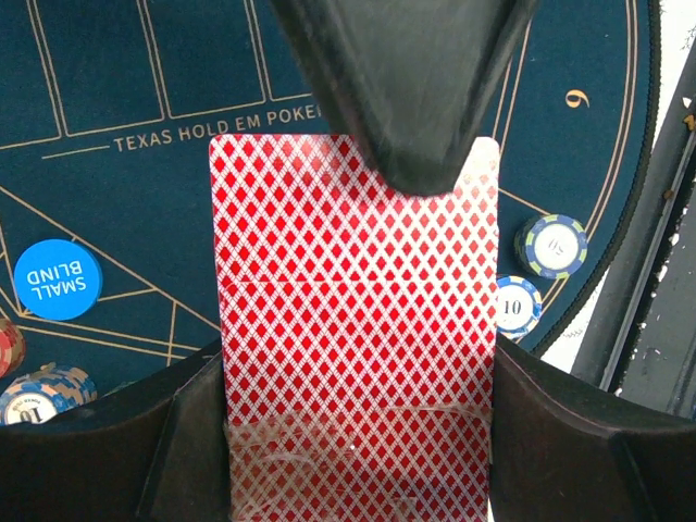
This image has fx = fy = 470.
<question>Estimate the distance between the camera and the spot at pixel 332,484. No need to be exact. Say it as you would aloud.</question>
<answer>One hundred ten millimetres.</answer>
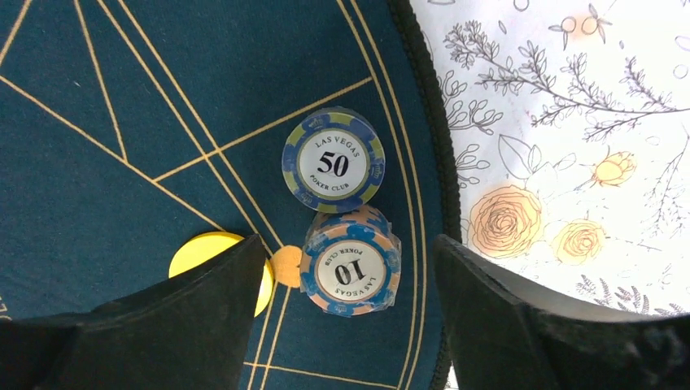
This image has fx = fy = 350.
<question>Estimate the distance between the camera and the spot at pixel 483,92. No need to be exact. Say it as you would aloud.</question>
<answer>One hundred fifty-four millimetres.</answer>
